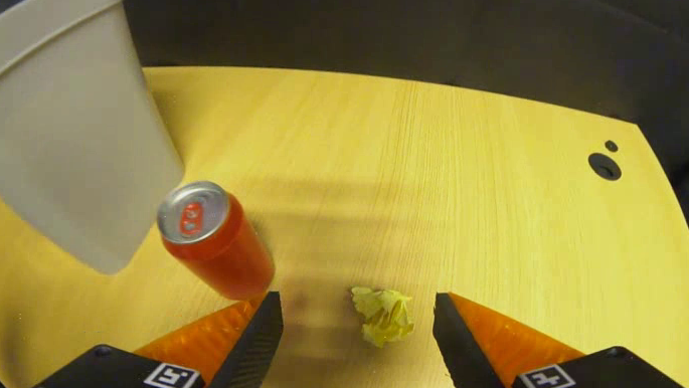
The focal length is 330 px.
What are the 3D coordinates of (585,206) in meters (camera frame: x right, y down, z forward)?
(0.295, 0.024, 0.314)

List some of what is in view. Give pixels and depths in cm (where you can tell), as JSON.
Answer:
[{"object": "worktop", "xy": [464, 164], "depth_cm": 36.1}, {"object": "crumpled paper", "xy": [383, 315]}]

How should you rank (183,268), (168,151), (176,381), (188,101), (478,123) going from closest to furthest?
(176,381) < (183,268) < (168,151) < (478,123) < (188,101)

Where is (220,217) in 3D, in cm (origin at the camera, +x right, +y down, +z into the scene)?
(-7.4, 1.7, 18.3)

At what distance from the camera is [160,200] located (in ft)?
1.048

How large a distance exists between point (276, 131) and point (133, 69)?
209 mm

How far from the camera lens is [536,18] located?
0.970 feet

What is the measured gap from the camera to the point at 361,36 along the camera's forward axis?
402 mm

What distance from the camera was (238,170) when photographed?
1.186 feet

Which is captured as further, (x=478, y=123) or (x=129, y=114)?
(x=478, y=123)

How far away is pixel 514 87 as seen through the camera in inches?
16.83

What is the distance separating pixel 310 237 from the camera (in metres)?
0.303

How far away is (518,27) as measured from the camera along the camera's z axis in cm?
31.9

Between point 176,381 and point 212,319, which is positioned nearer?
point 176,381

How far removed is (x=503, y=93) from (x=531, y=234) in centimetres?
28.1

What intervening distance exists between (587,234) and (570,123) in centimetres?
23.6

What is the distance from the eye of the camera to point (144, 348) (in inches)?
3.47

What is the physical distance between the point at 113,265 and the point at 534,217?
45.3 centimetres
